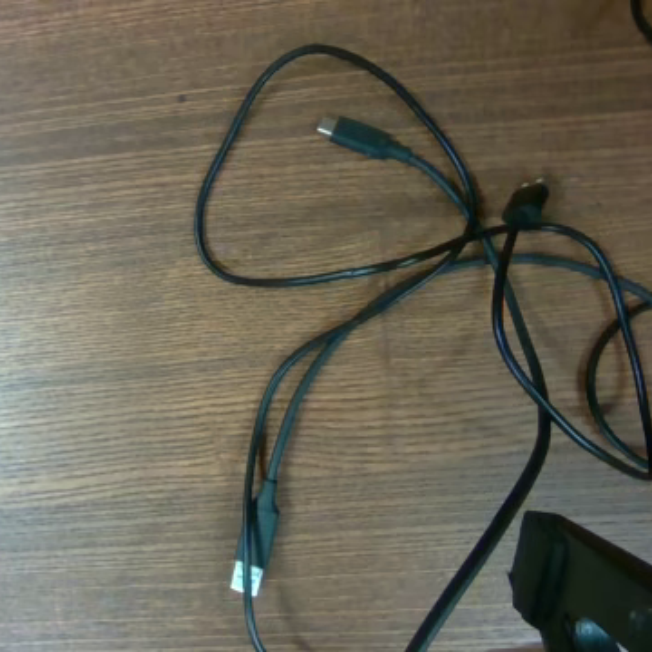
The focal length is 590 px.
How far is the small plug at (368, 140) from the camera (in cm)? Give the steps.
True span ≈ 4.2 cm
Endpoints: (319, 121), (410, 157)
Apparent span = √((410 − 319)² + (157 − 121)²) = 98 px
Depth = focal length × true span ÷ apparent span = 590 × 4.2 ÷ 98 = 25.3 cm
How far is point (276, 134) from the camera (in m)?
0.259
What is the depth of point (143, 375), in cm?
25.7
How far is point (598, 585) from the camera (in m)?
0.076
